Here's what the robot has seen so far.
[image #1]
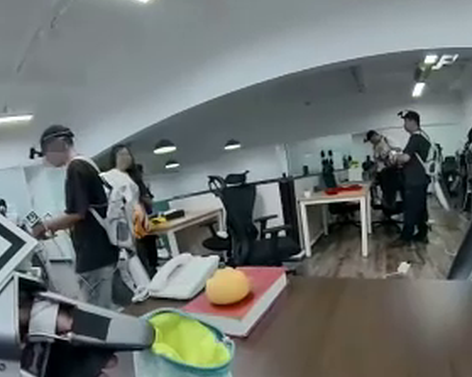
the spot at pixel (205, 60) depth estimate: 3.27 m
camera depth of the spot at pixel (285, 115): 5.56 m
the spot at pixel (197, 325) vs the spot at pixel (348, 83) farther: the spot at pixel (348, 83)
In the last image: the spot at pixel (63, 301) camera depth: 0.17 m
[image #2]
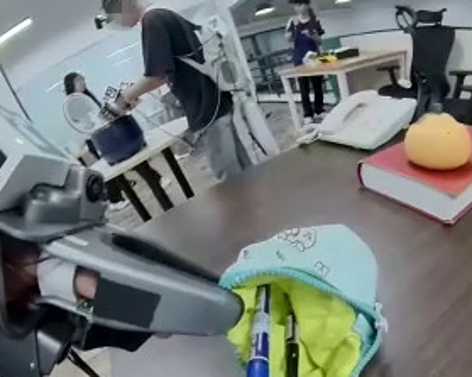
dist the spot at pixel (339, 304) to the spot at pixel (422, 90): 2.05 m
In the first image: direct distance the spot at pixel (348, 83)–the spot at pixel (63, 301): 5.99 m
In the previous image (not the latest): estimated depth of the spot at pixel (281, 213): 2.91 m
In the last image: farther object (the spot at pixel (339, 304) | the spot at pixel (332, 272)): the spot at pixel (332, 272)
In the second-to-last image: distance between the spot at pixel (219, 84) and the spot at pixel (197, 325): 3.34 m
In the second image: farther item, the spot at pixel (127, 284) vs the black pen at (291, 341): the black pen at (291, 341)
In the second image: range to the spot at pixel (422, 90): 1.58 m
